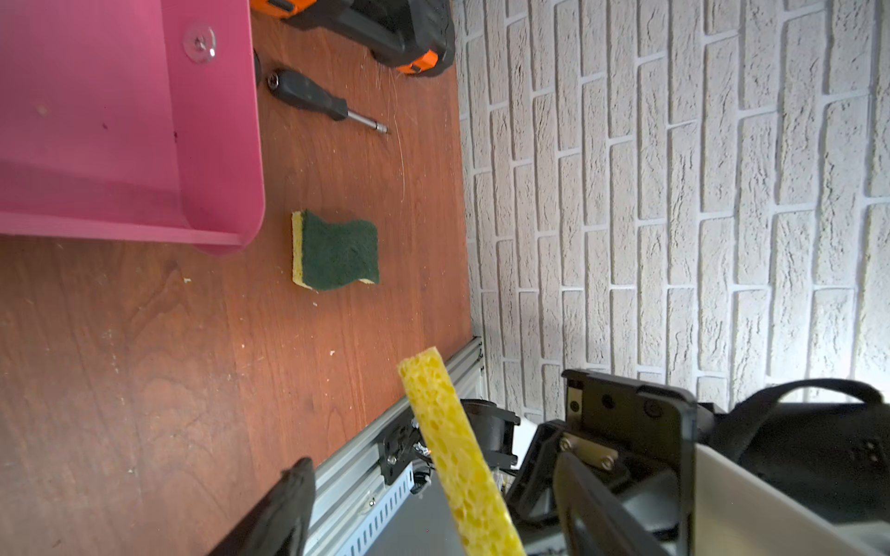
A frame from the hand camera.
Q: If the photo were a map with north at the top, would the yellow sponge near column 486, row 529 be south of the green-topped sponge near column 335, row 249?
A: yes
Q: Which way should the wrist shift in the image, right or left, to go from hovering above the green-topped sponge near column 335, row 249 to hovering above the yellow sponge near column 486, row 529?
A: right
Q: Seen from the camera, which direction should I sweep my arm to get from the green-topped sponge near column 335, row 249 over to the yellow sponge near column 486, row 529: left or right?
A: right
